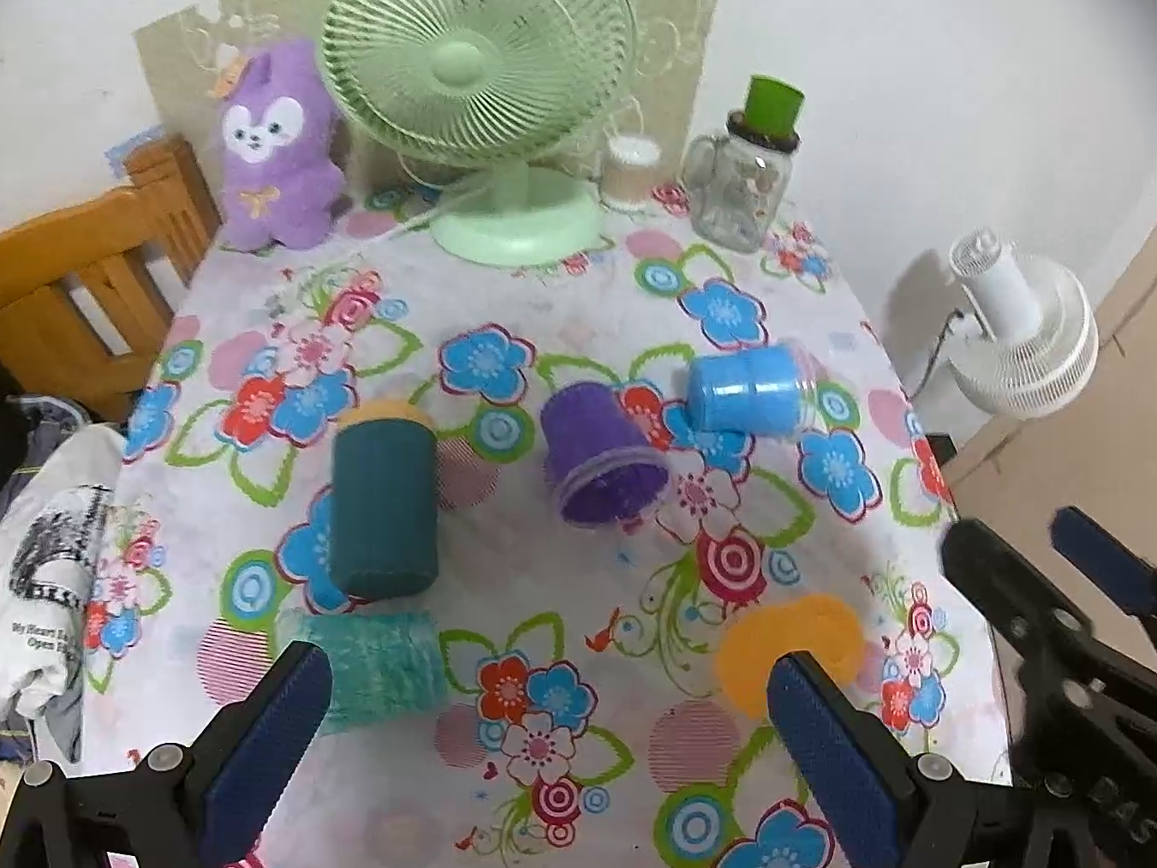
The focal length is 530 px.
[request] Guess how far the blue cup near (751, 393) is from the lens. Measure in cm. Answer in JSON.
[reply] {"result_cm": 33.0}
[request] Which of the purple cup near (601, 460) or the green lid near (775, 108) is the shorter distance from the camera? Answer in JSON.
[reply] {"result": "purple cup"}
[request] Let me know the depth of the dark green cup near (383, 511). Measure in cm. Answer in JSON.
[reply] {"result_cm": 28.3}
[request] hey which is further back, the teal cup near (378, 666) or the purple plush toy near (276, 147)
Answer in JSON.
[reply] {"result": "purple plush toy"}
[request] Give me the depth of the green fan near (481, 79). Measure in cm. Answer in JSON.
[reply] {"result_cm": 25.2}
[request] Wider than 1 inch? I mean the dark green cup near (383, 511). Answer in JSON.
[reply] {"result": true}
